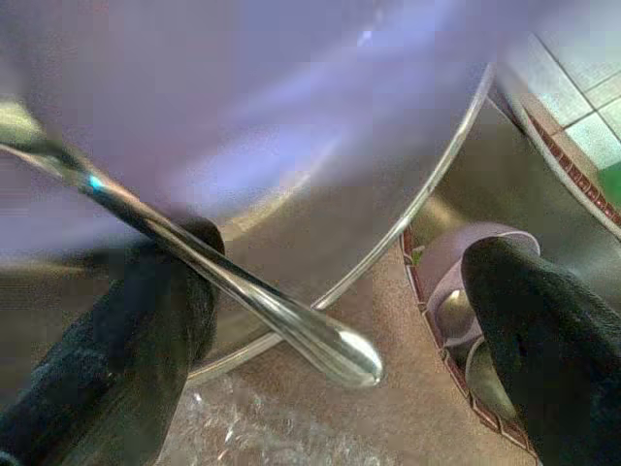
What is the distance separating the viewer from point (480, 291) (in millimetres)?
94

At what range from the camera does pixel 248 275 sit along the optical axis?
0.083 m

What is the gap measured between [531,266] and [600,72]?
48.1cm

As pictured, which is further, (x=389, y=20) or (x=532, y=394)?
(x=389, y=20)

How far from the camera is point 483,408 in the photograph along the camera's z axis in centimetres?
17.4

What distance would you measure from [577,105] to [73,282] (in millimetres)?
548

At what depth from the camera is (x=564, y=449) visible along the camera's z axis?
65 mm

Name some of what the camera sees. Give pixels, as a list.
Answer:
- metal spoon (291,316)

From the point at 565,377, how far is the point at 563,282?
0.68 inches

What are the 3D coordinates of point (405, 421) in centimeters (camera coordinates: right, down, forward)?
(3.4, 7.0, 14.6)

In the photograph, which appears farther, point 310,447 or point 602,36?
point 602,36

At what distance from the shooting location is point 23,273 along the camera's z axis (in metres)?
0.082

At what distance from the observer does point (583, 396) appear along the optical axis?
6.0cm

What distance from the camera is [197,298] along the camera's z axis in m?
0.082

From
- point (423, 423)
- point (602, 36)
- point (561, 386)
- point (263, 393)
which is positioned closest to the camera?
point (561, 386)

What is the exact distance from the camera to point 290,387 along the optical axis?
0.123m

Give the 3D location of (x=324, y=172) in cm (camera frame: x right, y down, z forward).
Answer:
(0.4, -2.0, 12.7)
